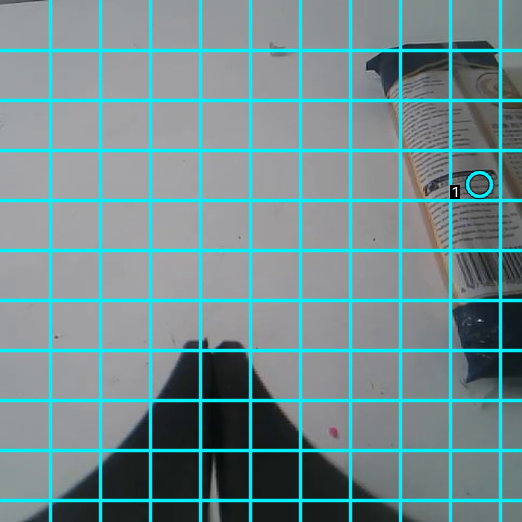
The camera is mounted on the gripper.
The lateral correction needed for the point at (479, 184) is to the right.
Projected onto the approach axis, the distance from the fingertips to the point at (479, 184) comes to 21.1 cm.
